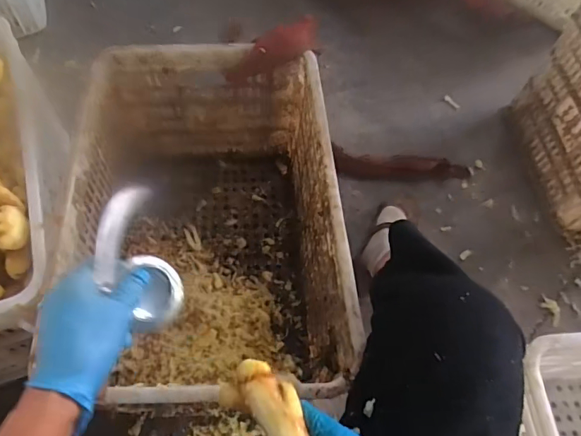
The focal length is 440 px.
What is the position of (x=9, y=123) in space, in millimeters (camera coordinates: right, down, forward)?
(-421, -142, 625)

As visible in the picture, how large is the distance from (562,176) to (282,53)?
0.583 meters

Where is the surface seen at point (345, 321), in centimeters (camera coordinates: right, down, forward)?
(6.2, 11.8, 50.9)

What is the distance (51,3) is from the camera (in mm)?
1084

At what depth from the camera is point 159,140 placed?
2.775 feet

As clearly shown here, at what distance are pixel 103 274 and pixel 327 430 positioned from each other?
0.214m

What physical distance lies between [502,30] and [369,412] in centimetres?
109.6

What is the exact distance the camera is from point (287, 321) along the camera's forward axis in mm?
754

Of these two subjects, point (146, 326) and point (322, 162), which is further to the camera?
point (322, 162)

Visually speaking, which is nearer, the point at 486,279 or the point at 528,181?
the point at 486,279

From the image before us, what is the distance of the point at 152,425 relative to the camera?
0.668 metres

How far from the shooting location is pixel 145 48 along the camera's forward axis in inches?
26.51

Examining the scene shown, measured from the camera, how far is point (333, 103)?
1052 mm

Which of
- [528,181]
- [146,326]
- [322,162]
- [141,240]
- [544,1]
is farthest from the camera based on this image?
[544,1]

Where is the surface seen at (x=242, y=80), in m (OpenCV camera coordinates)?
(-0.081, -0.229, 0.728)

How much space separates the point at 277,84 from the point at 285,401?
0.558 meters

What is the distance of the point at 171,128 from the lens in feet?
2.684

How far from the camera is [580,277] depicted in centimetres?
85.4

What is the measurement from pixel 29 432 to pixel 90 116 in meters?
0.471

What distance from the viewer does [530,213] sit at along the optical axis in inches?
35.68

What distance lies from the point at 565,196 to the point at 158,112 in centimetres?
77.4

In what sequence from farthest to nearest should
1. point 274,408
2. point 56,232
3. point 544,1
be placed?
point 544,1 → point 56,232 → point 274,408

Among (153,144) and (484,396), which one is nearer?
(484,396)
